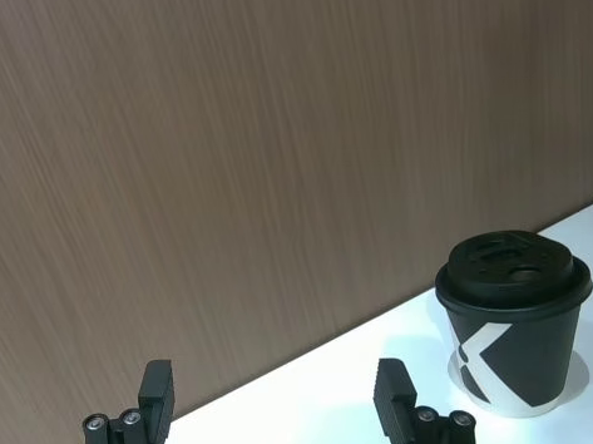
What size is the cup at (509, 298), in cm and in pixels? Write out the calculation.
Real span ≈ 12.2 cm
Edge pixels: (479, 404), (528, 232)
Span in pixels = √((528 - 479)² + (404 - 232)²) = 179 px
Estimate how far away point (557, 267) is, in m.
0.288
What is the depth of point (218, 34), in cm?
35.1
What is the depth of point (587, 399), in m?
0.332
